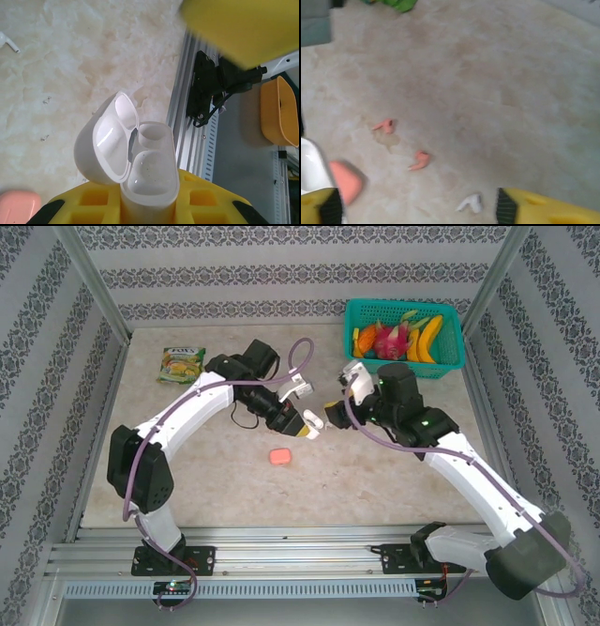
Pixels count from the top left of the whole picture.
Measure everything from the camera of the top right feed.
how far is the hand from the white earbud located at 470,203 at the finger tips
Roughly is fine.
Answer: 25cm
